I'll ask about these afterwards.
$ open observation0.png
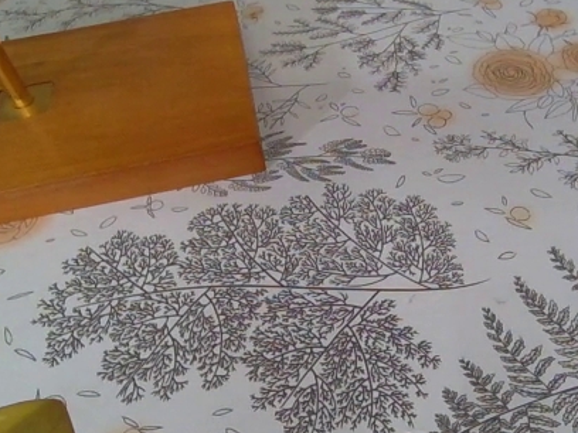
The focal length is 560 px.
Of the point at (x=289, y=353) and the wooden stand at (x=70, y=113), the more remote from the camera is the wooden stand at (x=70, y=113).
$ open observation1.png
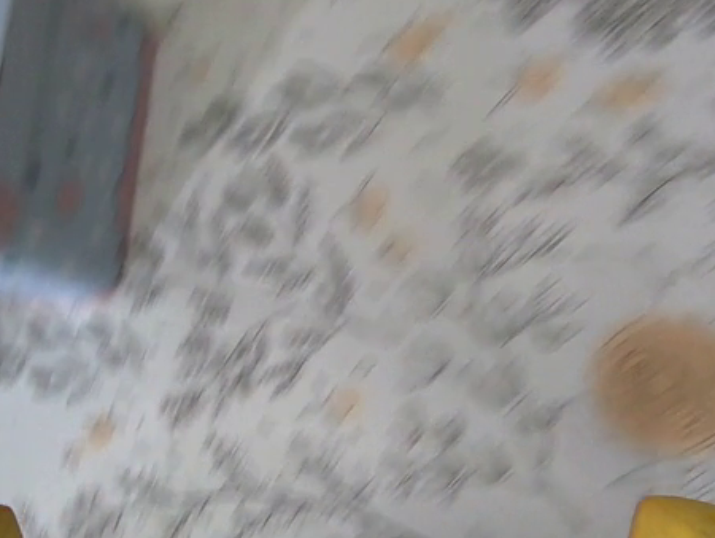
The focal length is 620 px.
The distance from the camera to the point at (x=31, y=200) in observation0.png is 23.8 centimetres.
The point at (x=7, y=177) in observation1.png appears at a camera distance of 18.7 centimetres.
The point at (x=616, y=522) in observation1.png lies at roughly 17.3 centimetres from the camera.
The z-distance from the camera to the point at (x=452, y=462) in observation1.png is 19.0 centimetres.
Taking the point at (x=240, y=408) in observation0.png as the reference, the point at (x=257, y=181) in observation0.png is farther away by 6.4 centimetres.
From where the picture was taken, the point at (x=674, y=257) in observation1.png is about 18.6 centimetres away.
